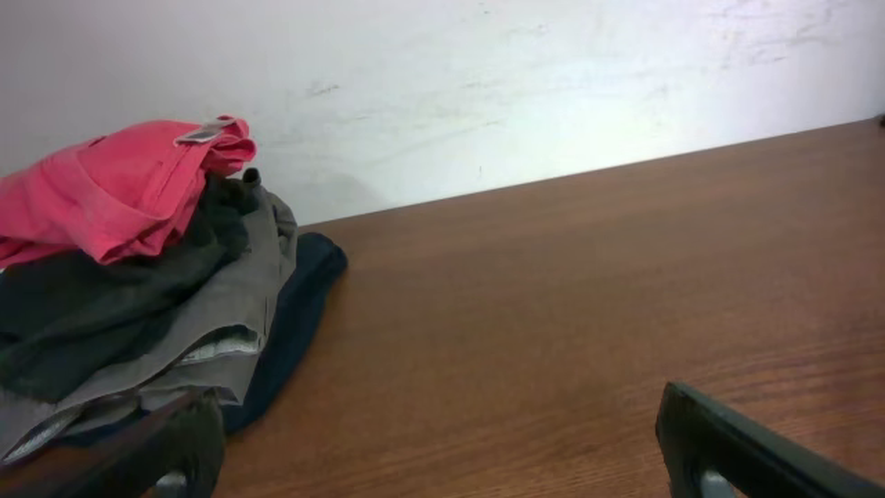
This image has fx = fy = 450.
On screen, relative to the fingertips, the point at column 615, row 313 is higher.
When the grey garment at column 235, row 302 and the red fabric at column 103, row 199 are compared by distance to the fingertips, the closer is the grey garment.
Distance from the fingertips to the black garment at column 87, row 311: 29.3 cm.
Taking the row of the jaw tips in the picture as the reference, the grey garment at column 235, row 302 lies above it.
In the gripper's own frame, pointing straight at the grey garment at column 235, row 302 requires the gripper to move down.
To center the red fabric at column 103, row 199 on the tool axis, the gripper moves 22.7 cm left and 2.8 cm down.
